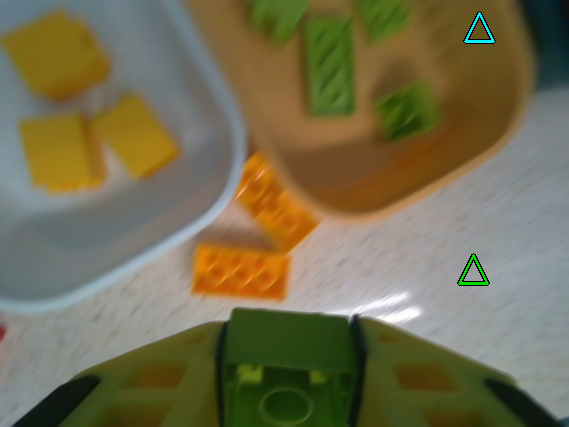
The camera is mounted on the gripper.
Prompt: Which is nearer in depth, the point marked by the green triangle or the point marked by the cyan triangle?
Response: the point marked by the cyan triangle

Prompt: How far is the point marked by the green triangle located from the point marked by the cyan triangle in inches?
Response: 7.0 inches

